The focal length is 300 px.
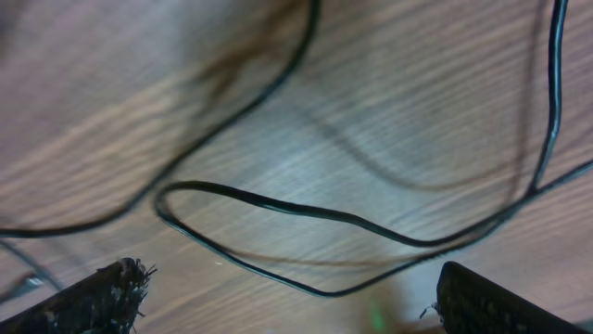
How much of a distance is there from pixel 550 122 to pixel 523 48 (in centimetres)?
5.8

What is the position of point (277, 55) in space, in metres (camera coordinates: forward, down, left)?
(0.153, -0.056, 0.008)

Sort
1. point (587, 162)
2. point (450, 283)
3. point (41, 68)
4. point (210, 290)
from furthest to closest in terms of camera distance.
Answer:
point (210, 290), point (587, 162), point (41, 68), point (450, 283)

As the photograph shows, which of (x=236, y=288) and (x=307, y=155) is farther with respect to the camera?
(x=236, y=288)

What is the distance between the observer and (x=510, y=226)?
23.5 cm

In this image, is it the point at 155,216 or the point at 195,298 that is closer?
the point at 155,216

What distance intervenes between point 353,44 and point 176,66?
0.091 metres

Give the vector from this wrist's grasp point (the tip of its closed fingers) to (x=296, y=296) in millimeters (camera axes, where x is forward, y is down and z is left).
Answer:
(181, 85, -2)

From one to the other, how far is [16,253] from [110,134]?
14.4 centimetres

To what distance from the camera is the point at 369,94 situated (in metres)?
0.167

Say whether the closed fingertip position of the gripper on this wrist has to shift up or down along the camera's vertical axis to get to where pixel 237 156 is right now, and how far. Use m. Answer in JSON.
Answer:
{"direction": "up", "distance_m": 0.041}

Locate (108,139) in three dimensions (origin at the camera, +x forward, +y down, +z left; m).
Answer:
(0.176, -0.015, 0.109)

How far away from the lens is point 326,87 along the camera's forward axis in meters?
0.164

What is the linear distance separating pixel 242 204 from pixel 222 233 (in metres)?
0.033

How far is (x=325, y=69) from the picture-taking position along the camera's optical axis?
15.8 centimetres

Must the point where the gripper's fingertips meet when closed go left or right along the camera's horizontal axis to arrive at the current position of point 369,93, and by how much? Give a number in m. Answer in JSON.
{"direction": "right", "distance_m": 0.042}

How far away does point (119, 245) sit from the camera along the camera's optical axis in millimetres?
227

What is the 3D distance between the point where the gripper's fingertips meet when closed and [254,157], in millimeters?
104

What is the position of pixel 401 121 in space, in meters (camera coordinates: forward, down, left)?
(0.178, -0.026, -0.064)

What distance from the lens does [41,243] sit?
0.729ft

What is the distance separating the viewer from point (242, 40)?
0.486 feet

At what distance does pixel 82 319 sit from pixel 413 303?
0.974 feet

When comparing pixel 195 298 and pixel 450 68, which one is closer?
pixel 450 68

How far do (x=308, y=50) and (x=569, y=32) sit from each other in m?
0.134

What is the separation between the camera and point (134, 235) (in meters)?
0.221

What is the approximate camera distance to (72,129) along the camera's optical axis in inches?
6.73

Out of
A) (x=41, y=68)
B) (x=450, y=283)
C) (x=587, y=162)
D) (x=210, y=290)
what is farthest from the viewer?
(x=210, y=290)
